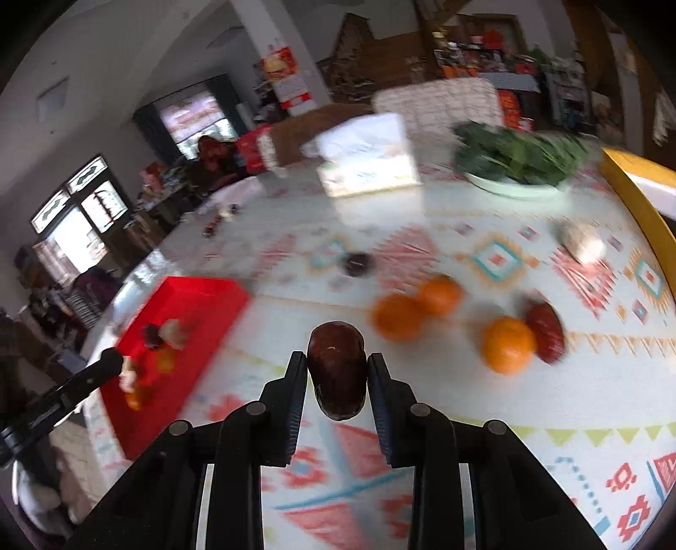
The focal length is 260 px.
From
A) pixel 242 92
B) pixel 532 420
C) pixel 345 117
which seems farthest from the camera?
pixel 242 92

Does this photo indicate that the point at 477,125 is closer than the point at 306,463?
No

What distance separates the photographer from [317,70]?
2007 mm

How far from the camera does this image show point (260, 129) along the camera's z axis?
2389 mm

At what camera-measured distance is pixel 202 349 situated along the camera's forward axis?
24.0 centimetres

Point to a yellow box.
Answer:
(642,202)

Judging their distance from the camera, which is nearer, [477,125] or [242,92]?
[477,125]

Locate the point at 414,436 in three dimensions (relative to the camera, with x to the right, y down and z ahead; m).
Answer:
(0.025, 0.045, 0.069)

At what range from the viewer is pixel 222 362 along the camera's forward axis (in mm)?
243

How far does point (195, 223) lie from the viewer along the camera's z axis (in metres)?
0.72

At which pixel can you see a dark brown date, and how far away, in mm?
[337,381], 108 mm

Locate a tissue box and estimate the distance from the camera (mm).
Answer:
[368, 156], 338 mm

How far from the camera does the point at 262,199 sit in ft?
1.86

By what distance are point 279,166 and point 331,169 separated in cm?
70.5

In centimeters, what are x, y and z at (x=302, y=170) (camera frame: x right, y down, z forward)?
(-8.3, -32.0, 62.6)

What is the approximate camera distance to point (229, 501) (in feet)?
0.14

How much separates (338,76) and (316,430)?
12.826 feet

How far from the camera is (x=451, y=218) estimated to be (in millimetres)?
264

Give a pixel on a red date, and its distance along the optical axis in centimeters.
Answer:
(545, 332), 12.0 centimeters

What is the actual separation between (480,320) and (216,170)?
3920mm

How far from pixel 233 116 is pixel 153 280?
6840mm
